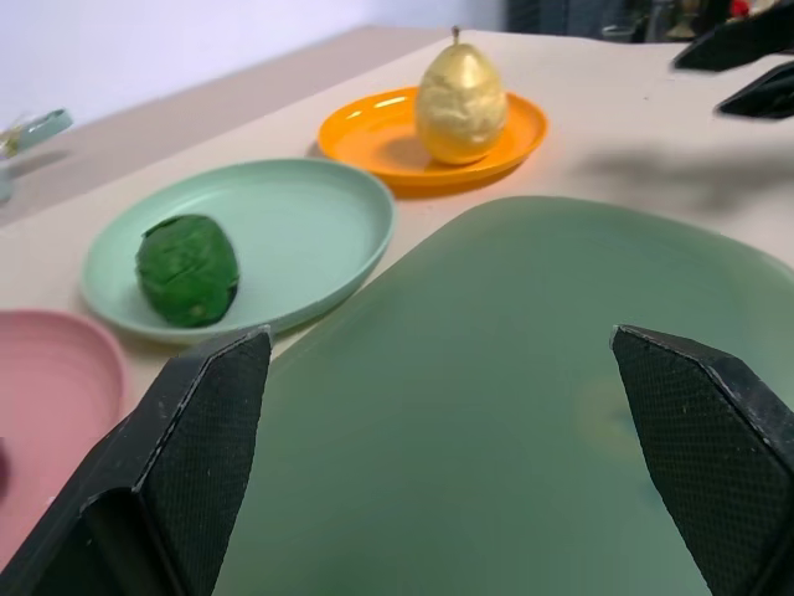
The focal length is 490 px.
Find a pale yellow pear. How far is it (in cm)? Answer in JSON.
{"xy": [462, 99], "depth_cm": 35.2}
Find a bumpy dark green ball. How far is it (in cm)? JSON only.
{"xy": [189, 273], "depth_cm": 25.2}
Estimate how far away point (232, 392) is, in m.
0.08
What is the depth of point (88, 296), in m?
0.27
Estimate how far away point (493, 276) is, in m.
0.28
